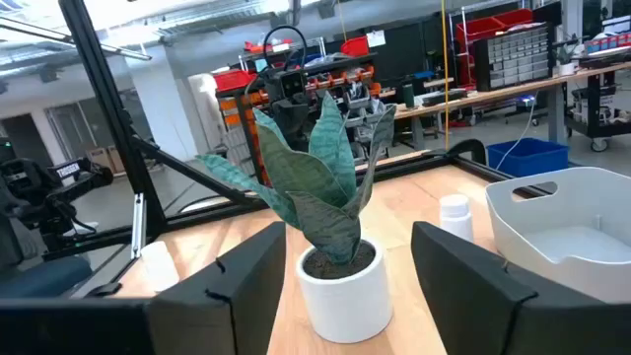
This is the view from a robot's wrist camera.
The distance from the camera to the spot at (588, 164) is 8.2 ft.
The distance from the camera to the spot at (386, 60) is 15.1 ft.
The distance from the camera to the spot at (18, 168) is 2.0 ft.
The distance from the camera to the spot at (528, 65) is 7.7 ft.
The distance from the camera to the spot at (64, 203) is 2.5 ft.
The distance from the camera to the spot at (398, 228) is 1.7 ft.
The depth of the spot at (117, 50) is 14.1 ft.
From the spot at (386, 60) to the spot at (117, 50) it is 12.3 ft.
